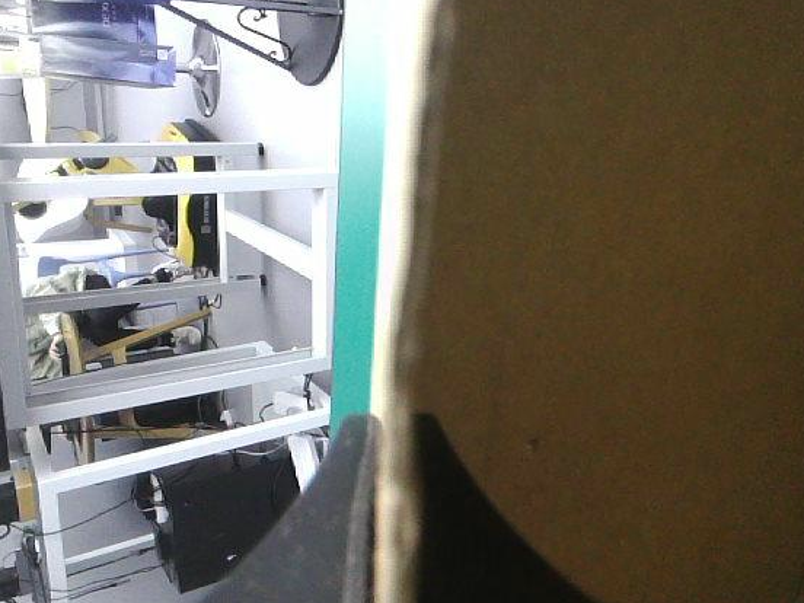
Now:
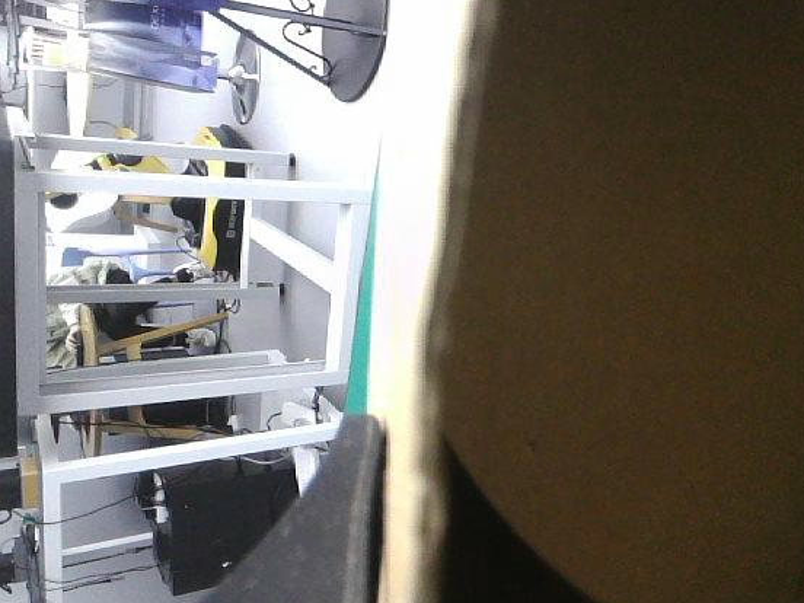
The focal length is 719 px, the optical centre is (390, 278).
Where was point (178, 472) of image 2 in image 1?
[175, 471]
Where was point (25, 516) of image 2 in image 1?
[24, 529]
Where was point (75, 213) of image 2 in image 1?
[45, 222]
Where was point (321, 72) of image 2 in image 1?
[281, 57]
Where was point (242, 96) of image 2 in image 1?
[204, 88]
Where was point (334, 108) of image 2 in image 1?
[297, 92]
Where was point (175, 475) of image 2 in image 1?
[172, 474]
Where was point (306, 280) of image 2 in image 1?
[286, 269]
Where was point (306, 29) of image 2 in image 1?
[261, 15]
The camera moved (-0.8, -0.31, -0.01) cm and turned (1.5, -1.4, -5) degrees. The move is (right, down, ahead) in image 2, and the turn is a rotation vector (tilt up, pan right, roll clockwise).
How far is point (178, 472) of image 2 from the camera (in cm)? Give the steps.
Same point in image 1: (175, 471)
Lens distortion: small
Corrected for the turn = (175, 471) rotated by (-1.5, 1.4, 5) degrees = (176, 471)
Shift in x = 176 - 178 = -2 px, too small to triangulate
Depth by eye ~ 298.4 cm
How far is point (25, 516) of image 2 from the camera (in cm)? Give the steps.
Same point in image 1: (24, 529)
Lens distortion: small
Corrected for the turn = (24, 529) rotated by (-1.5, 1.4, 5) degrees = (22, 515)
Shift in x = 22 - 25 = -3 px, too small to triangulate
Depth by eye ~ 268.1 cm
